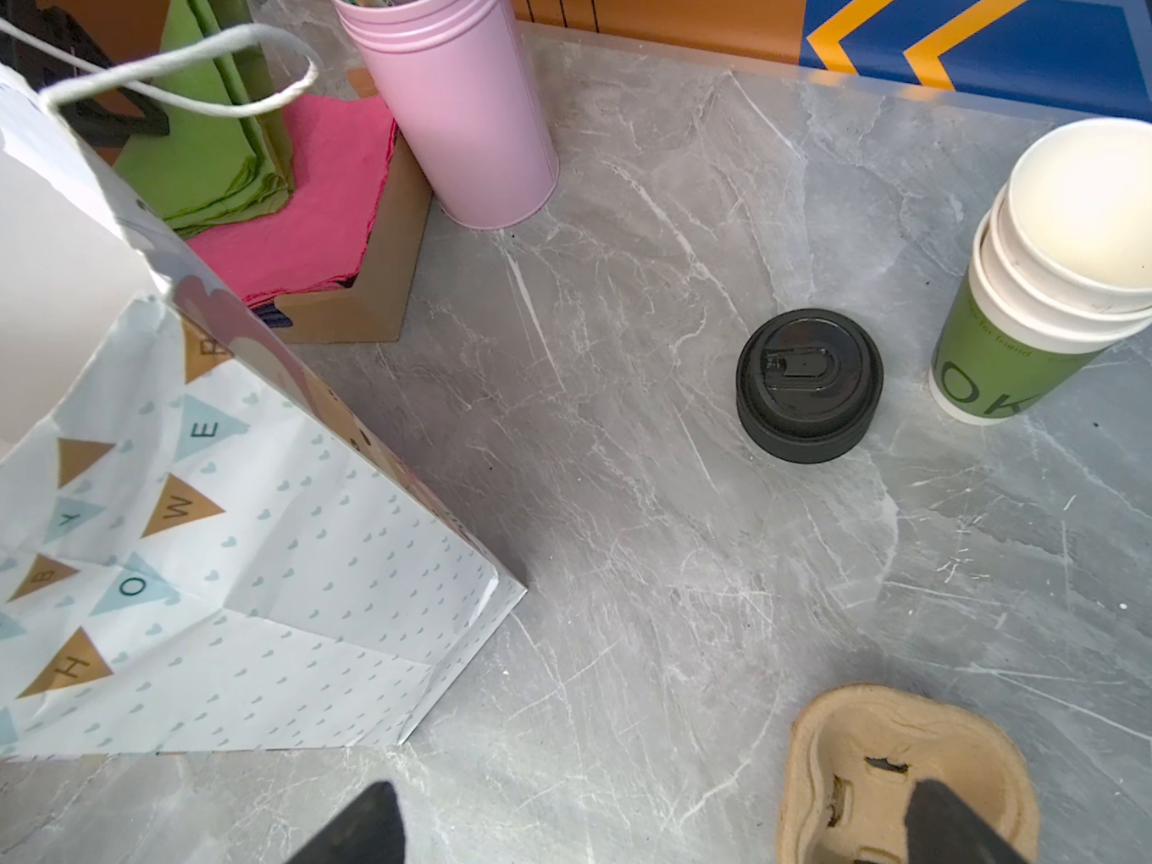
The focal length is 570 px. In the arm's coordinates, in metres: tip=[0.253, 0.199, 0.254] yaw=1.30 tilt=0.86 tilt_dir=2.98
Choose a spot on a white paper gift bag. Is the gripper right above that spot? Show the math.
White paper gift bag: pixel (160, 562)
Where the gripper would land: (701, 751)
Error right in the image ≈ -0.131 m
Error up in the image ≈ 0.050 m
Image right, in the arm's axes = (cos(yaw), sin(yaw)) = (cos(1.30), sin(1.30)) = (0.267, 0.964)
Image up, in the arm's axes = (-sin(yaw), cos(yaw)) = (-0.964, 0.267)
Move = error right × image right + error up × image up = -0.131 × (0.267, 0.964) + 0.050 × (-0.964, 0.267) = (-0.083, -0.113) m
New position = tip + move = (0.253, 0.199) + (-0.083, -0.113) = (0.170, 0.086) m
Distance to move = √((-0.083)² + (-0.113)²) = 0.140 m
Lined up (within 0.02 m)? 0.140 ≥ 0.02, so no
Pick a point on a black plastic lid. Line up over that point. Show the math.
Black plastic lid: pixel (810, 361)
Where the gripper would land: (701, 751)
Error right in the image ≈ 0.075 m
Error up in the image ≈ 0.204 m
Image right, in the arm's axes = (cos(yaw), sin(yaw)) = (cos(1.30), sin(1.30)) = (0.267, 0.964)
Image up, in the arm's axes = (-sin(yaw), cos(yaw)) = (-0.964, 0.267)
Move = error right × image right + error up × image up = 0.075 × (0.267, 0.964) + 0.204 × (-0.964, 0.267) = (-0.177, 0.127) m
New position = tip + move = (0.253, 0.199) + (-0.177, 0.127) = (0.076, 0.326) m
Distance to move = √((-0.177)² + 0.127²) = 0.218 m
Lined up to begin with (within 0.02 m)? 0.218 ≥ 0.02, so no
